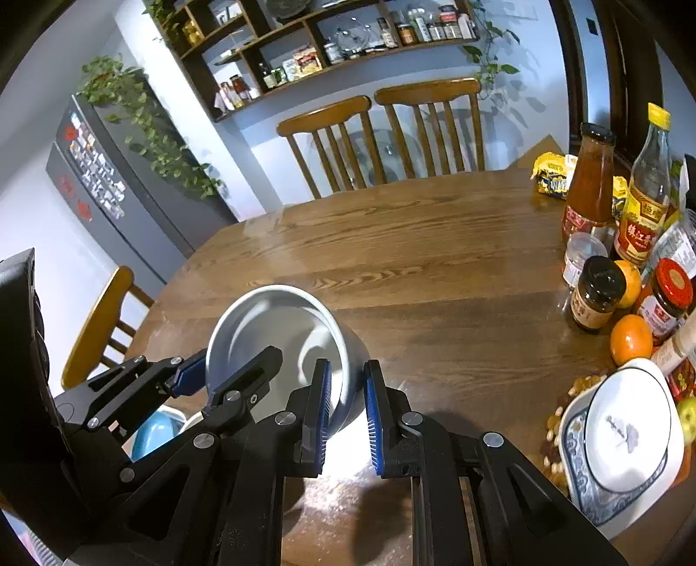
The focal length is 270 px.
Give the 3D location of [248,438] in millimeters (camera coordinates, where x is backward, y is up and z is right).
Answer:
(-67, -41, -28)

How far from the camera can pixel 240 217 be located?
1525 mm

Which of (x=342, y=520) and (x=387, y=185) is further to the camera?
(x=387, y=185)

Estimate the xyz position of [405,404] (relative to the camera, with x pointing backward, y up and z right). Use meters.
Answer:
(-0.091, -0.038, 0.022)

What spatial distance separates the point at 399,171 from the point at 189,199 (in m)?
1.139

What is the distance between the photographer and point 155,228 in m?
1.083

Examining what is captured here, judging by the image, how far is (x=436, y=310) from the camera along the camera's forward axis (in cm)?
31.7

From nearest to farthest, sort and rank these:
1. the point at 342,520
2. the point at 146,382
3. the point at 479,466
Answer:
the point at 479,466
the point at 146,382
the point at 342,520

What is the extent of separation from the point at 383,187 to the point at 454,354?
1.336ft

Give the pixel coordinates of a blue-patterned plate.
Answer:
(579, 479)

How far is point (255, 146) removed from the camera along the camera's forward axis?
4.238ft

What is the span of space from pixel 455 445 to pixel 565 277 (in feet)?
1.036

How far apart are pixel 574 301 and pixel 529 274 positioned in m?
0.085

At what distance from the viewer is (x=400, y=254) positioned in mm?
399

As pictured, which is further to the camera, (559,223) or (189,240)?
(189,240)

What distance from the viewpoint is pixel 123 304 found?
1517 mm

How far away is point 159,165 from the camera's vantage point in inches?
39.03

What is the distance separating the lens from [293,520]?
209mm

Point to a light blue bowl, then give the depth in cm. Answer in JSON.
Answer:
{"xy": [152, 429], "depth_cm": 32.7}
